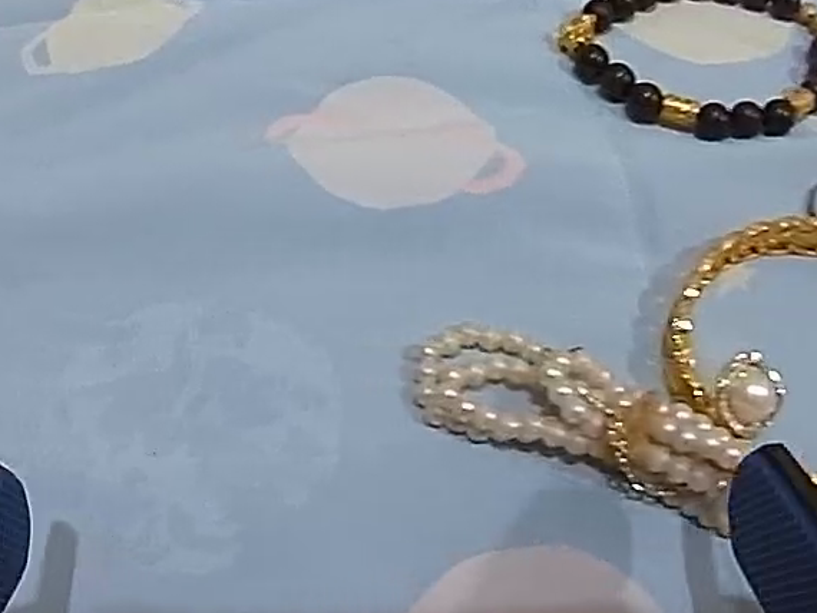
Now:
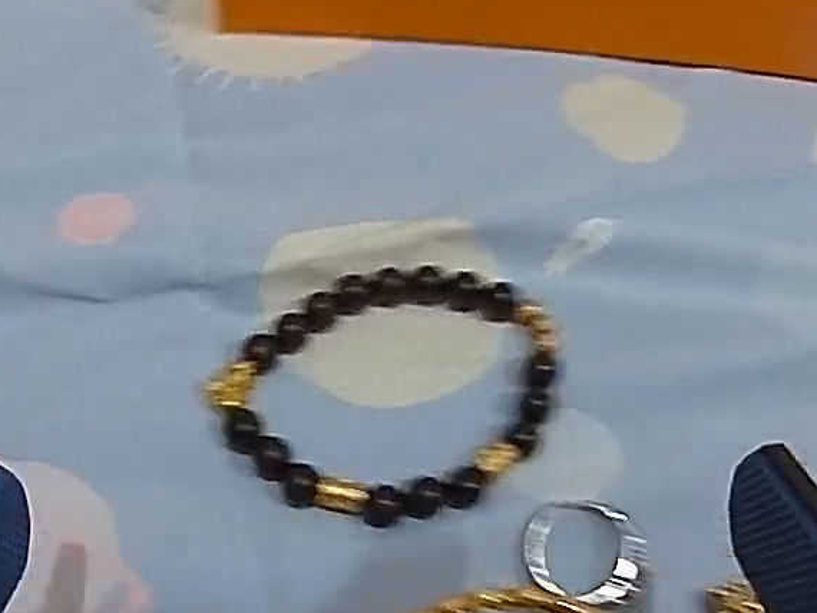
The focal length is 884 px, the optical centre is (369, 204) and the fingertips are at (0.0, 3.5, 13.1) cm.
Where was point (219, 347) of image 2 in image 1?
[560, 12]
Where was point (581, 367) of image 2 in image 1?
out of view
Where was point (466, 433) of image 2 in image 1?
[773, 81]
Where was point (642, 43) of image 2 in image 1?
out of view
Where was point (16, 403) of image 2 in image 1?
[383, 42]
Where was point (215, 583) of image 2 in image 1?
[576, 166]
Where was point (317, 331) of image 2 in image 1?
[641, 9]
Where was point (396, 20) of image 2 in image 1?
out of view
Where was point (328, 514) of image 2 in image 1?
[666, 130]
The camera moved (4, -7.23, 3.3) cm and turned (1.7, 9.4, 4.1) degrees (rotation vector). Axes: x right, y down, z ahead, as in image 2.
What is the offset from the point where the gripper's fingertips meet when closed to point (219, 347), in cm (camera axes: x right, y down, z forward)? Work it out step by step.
Same point in image 1: (560, 12)
Lens distortion: small
With the camera's turn undone = (560, 12) rotated by (-1.7, -9.4, -4.1) degrees = (399, 35)
Shift in y = 35 - 347 = -312 px
Pixels from centre = 35 - 204 = -169 px
Depth = (focal length × move down - pixels from centre × move ahead) / shift = (884 × (-7.23) - (-169) × 3.3) / (-312) = (-6391.32 - (-557.7)) / (-312) = -5833.62 / (-312) = 18.7 cm
Right of the camera = (x - centre x) × depth / focal length = (219 - 369) × 18.7 / 884 = -3.2 cm
Down from the camera = (y - centre y) × depth / focal length = (347 - 204) × 18.7 / 884 = 3.0 cm
From the fingertips = (right, down, depth) - fingertips = (-3.2, 3.0, 18.7) - (0.0, 3.5, 13.1) = (-3.2, -0.5, 5.6) cm
Would the fingertips close on that exact spot? no
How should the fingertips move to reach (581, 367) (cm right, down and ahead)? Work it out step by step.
Same point in image 1: out of view, so can't triangulate
Estimated depth ≈ 18.0 cm
Right of the camera = (x - centre x) × depth / focal length = (581 - 369) × 18.0 / 884 = 4.3 cm
Down from the camera = (y - centre y) × depth / focal length = (367 - 204) × 18.0 / 884 = 3.3 cm
From the fingertips = (right, down, depth) - fingertips = (4.3, 3.3, 18.0) - (0.0, 3.5, 13.1) = (4.3, -0.2, 4.9) cm
Would the fingertips close on that exact spot? no
